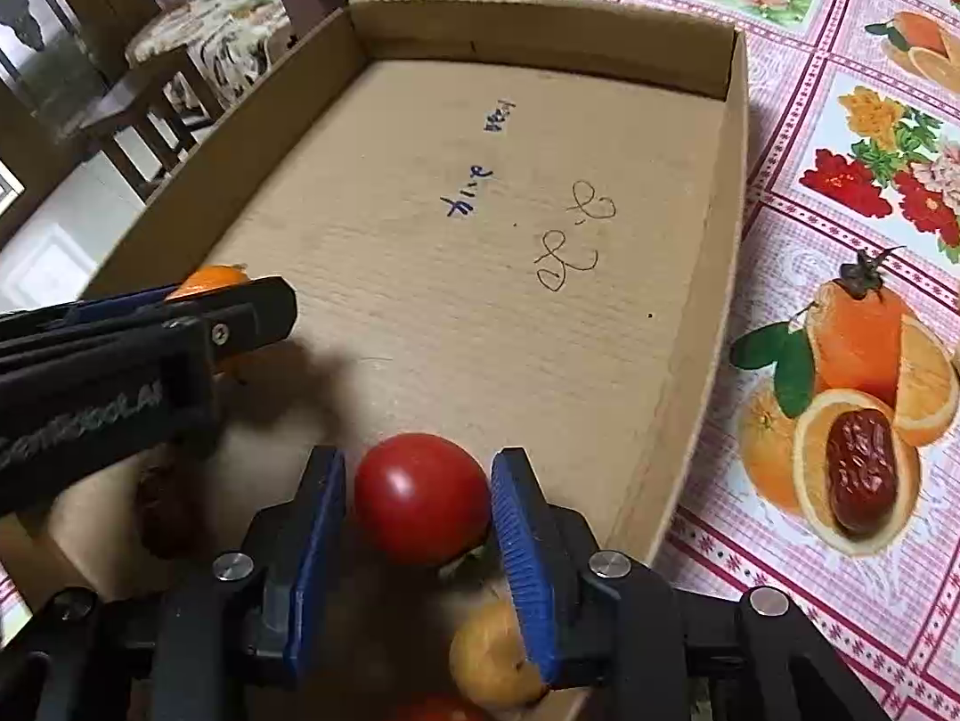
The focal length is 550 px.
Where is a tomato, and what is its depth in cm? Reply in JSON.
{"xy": [419, 494], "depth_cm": 10.5}
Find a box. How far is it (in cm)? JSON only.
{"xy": [498, 200], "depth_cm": 19.9}
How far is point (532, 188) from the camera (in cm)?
19.7
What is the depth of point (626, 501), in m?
0.127
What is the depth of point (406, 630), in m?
0.126
